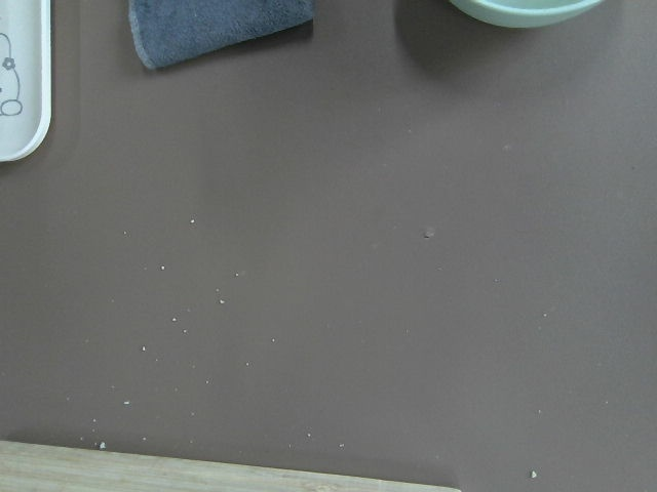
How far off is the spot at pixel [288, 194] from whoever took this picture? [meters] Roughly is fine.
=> 0.32 meters.
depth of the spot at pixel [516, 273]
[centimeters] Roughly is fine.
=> 29 centimeters.
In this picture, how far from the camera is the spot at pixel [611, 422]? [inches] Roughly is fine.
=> 11 inches.
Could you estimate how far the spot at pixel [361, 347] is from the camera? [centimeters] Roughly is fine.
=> 31 centimeters.
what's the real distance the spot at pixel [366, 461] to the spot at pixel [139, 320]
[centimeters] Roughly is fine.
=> 18 centimeters.
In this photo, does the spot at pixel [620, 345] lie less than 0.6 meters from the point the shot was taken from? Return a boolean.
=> True
